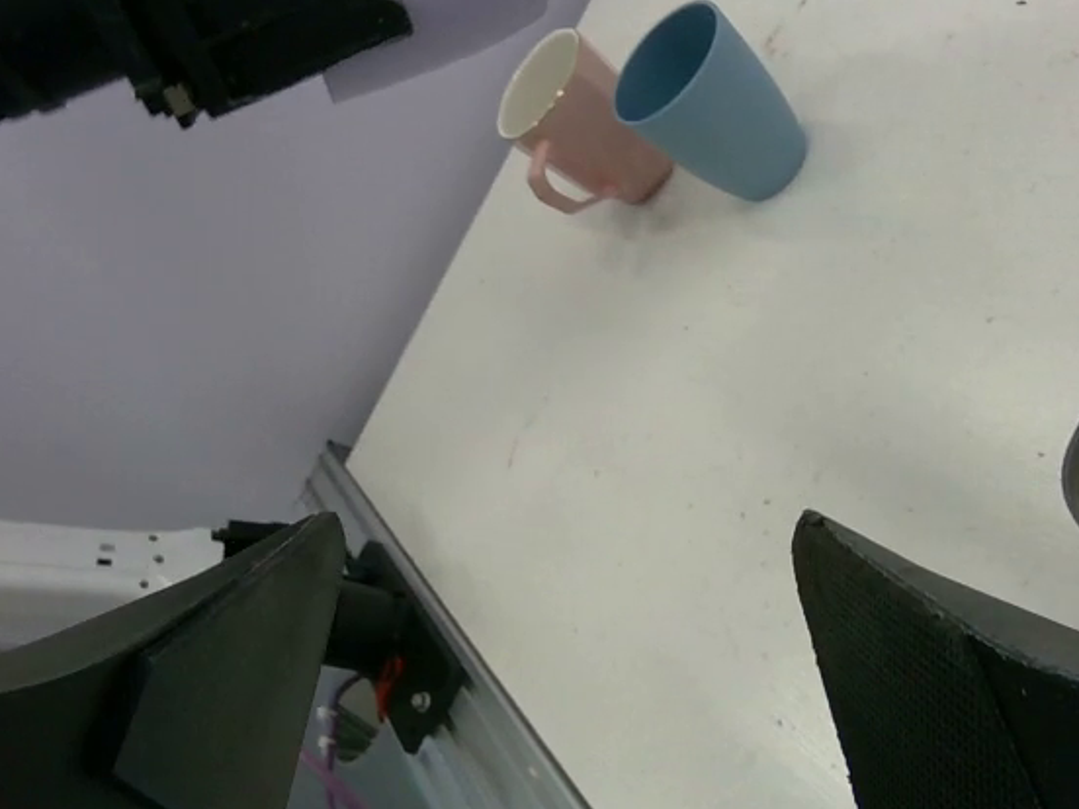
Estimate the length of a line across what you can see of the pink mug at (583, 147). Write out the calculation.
Actual size ≈ 11.5 cm
Edges: (527, 57), (616, 198)
Size in pixels = √((616 - 527)² + (198 - 57)²) = 167 px
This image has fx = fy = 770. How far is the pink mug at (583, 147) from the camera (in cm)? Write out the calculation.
Distance from the camera = focal length × actual size / size in pixels = 770 × 11.5 / 167 = 53.0 cm
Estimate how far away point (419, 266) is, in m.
0.810
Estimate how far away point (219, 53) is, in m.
0.263
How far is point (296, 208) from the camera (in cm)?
72.8
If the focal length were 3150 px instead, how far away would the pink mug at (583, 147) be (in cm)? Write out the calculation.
Distance from the camera = focal length × actual size / size in pixels = 3150 × 11.5 / 167 = 216.9 cm
